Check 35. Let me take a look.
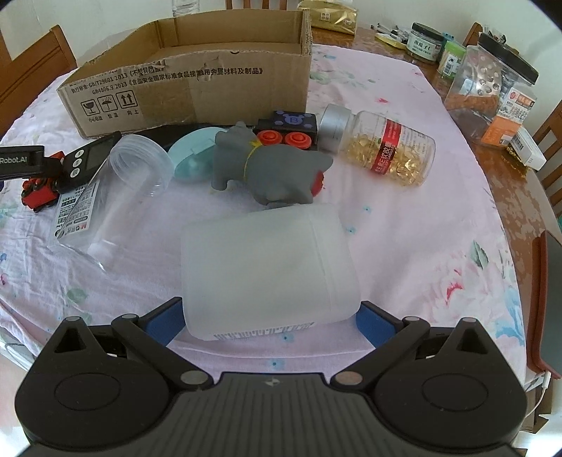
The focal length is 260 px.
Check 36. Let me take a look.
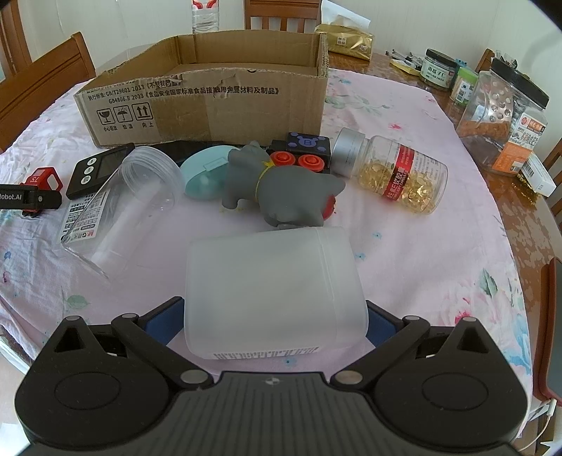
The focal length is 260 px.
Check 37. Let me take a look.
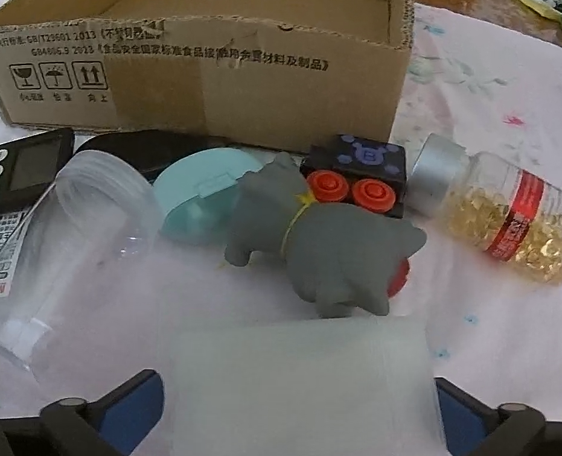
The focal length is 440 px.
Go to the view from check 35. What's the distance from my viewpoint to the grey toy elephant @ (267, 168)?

About 153 mm from the camera.

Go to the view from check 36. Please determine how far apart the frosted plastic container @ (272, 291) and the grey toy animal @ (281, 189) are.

Approximately 68 mm.

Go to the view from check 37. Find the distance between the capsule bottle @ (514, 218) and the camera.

Estimated at 183 mm.

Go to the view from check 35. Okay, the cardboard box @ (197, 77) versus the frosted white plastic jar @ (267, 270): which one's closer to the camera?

Looks like the frosted white plastic jar.

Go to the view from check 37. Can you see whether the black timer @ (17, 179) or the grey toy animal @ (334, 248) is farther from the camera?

The black timer, it's more distant.

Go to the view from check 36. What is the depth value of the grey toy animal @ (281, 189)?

153 mm, roughly.

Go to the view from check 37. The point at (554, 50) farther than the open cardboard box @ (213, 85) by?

Around 172 mm, I think.

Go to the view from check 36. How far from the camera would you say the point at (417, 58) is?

485 mm or so.

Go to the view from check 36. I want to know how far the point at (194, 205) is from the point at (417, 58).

699 mm

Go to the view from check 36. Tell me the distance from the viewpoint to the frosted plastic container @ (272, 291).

About 110 mm from the camera.

